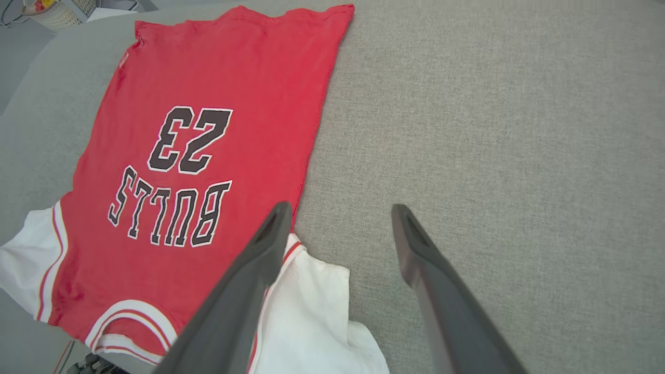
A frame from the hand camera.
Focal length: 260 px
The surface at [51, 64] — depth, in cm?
43.6 cm
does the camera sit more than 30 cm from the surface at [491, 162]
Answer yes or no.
No
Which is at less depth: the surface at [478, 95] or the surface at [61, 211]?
The surface at [478, 95]
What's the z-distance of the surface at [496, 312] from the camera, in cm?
18.9 cm
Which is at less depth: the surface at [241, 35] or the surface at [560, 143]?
The surface at [560, 143]
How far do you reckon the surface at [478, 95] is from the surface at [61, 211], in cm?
51.4 cm
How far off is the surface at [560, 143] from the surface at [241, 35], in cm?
37.1 cm
